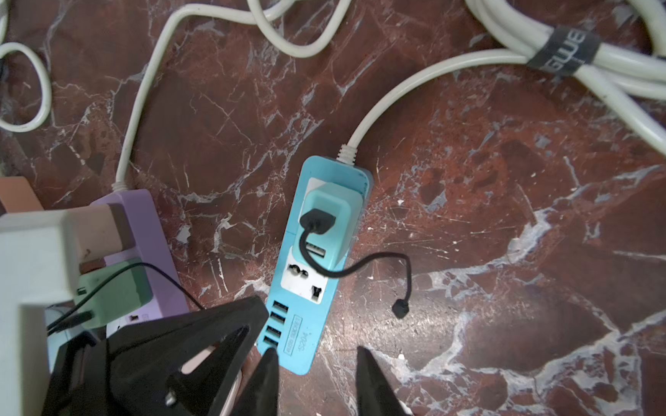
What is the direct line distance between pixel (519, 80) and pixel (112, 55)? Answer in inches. ~13.8 in
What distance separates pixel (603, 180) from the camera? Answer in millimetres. ~173 mm
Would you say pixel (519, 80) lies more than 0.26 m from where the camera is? no
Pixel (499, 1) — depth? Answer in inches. ~6.0 in
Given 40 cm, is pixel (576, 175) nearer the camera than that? yes
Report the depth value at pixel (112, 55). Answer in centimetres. ~24.3 cm
